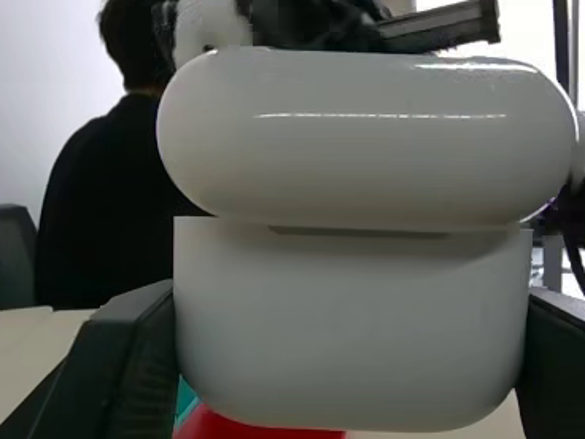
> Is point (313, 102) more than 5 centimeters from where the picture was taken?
yes
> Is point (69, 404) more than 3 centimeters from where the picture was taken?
yes
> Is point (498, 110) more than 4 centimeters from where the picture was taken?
yes
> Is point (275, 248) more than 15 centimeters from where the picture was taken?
no
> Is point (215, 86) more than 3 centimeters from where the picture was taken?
yes
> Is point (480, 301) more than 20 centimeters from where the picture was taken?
no
